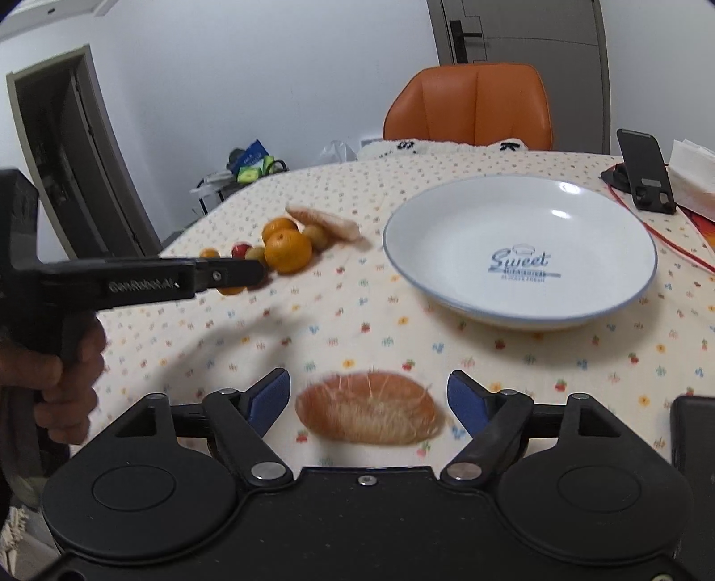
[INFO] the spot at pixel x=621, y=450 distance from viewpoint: 2.0 in.
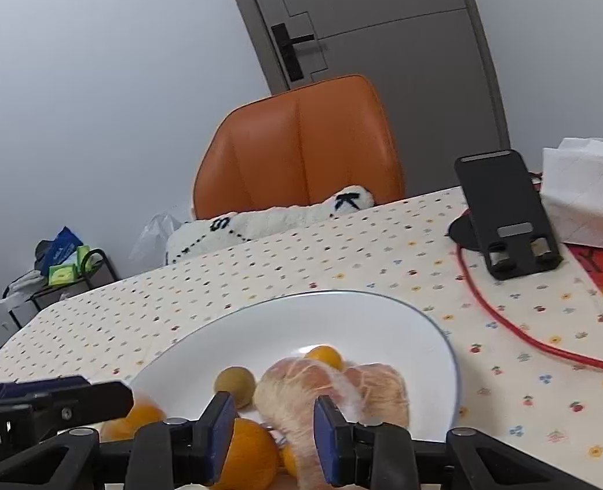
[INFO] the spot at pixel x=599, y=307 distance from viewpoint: 9.2 in.
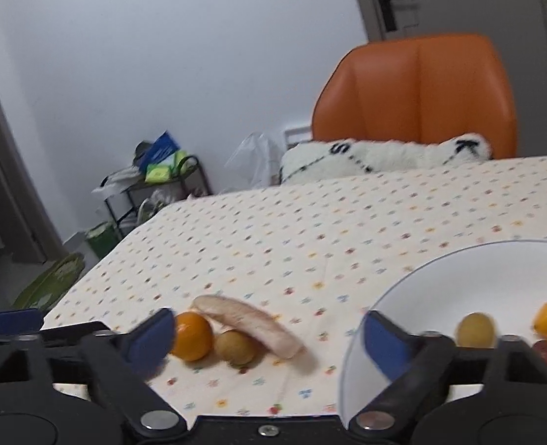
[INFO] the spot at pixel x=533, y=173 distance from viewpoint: 14.3 in.
